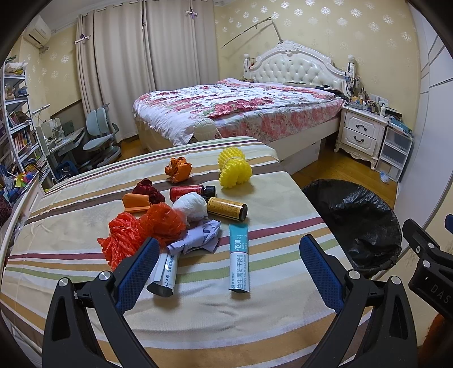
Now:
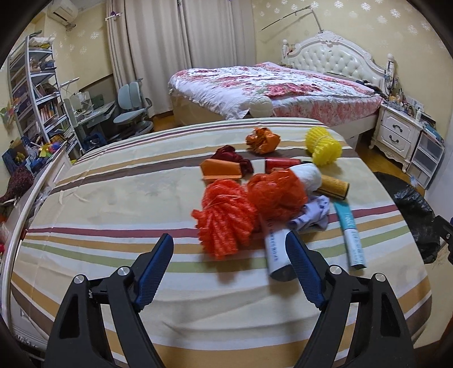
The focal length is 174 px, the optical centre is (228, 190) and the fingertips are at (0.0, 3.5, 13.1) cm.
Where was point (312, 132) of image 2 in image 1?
[222, 155]
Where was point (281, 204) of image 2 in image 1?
[156, 233]
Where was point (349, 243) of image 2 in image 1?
[231, 266]
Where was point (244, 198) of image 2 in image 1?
[132, 228]
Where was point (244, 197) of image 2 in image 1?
[132, 227]
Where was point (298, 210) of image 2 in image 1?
[174, 237]
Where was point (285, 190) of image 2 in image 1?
[156, 221]
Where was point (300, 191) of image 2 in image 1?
[172, 220]
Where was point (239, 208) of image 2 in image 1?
[126, 237]
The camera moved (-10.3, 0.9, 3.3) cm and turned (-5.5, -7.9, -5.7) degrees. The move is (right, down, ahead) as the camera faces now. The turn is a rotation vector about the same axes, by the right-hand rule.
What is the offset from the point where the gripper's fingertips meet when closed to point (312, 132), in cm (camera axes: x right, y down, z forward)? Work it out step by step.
Same point in image 1: (222, 155)
Lens distortion: too large to triangulate
Estimated depth ≈ 25.3 cm
Right of the camera ≈ 13.9 cm
Down from the camera ≈ -9.6 cm
Offset = (right, down, depth) − fingertips = (13.9, -9.6, 25.3) − (0.0, 3.5, 13.1) = (13.9, -13.1, 12.2) cm
Between the fingers? no
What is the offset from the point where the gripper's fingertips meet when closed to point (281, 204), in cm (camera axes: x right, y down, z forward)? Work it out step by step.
Same point in image 1: (156, 233)
Lens distortion: too large to triangulate
Estimated depth ≈ 14.8 cm
Right of the camera = (x − centre x) × depth / focal length = (281 − 228) × 14.8 / 174 = 4.5 cm
Down from the camera = (y − centre y) × depth / focal length = (204 − 190) × 14.8 / 174 = 1.2 cm
Offset = (right, down, depth) − fingertips = (4.5, 1.2, 14.8) − (0.0, 3.5, 13.1) = (4.5, -2.3, 1.7) cm
Between the fingers? no
